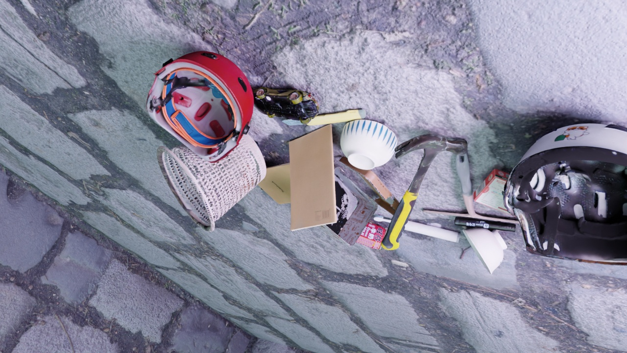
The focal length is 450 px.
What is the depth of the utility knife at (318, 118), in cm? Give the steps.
Edge pixels: (285, 124), (365, 112)
Real size parallel to the image plane: about 16.9 cm
Apparent size = sqrt((365 - 285)^2 + (124 - 112)^2) = 81 px
Distance from the camera = focal length * real size / apparent size = 450 * 16.9 / 81 = 93.9 cm
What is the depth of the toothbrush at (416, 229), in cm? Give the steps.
Edge pixels: (374, 217), (459, 237)
Real size parallel to the image plane: about 22.5 cm
Apparent size = sqrt((459 - 374)^2 + (237 - 217)^2) = 87 px
Distance from the camera = focal length * real size / apparent size = 450 * 22.5 / 87 = 116.4 cm
